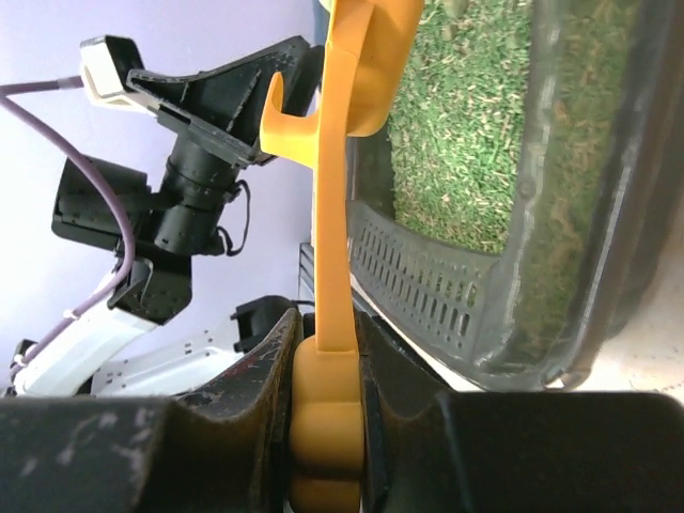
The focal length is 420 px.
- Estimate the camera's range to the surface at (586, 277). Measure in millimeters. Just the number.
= 156
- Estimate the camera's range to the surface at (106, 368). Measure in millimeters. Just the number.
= 512
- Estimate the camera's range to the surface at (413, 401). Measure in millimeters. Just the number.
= 72
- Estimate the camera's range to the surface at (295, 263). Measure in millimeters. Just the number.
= 856
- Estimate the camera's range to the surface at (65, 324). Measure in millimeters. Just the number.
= 427
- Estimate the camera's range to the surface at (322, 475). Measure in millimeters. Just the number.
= 87
